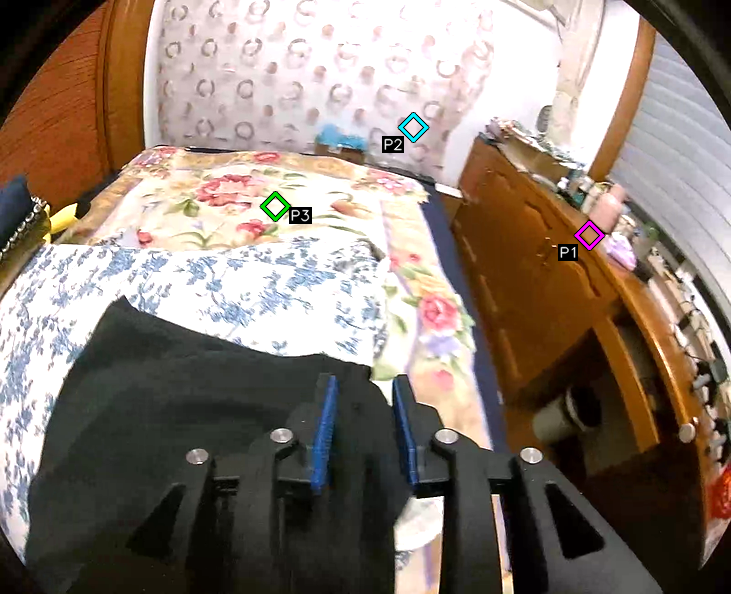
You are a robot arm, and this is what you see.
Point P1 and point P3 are 105.8 centimeters apart.
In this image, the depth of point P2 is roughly 148.0 centimeters.
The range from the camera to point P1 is 75.9 centimeters.
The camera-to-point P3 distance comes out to 73.9 centimeters.
